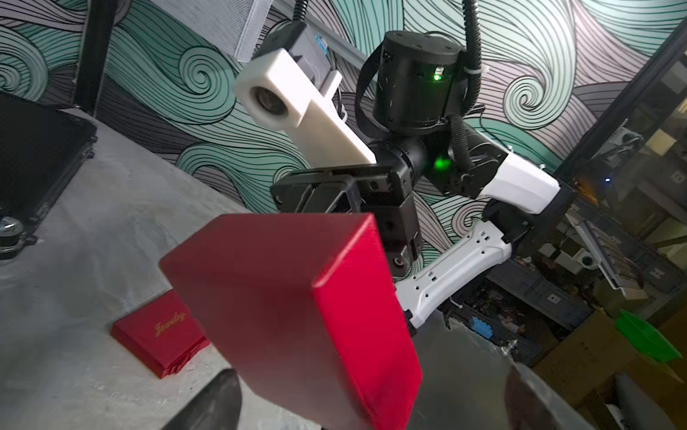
<question>Estimate the camera's range to point (527, 424). (in inches) Roughly is fine.</question>
<answer>3 in</answer>
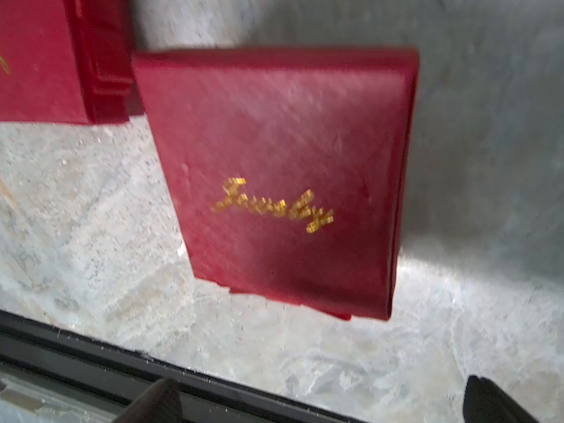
<question>Estimate the camera's range to point (207, 259). (in inches) Roughly is fine.</question>
<answer>5 in</answer>
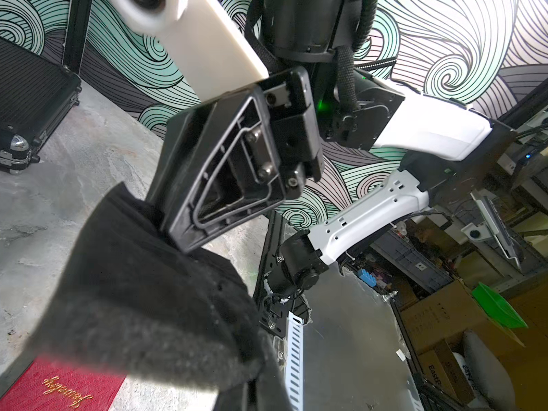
<question>Estimate the camera's range to point (285, 43). (in inches) Roughly is fine.</question>
<answer>7 in</answer>
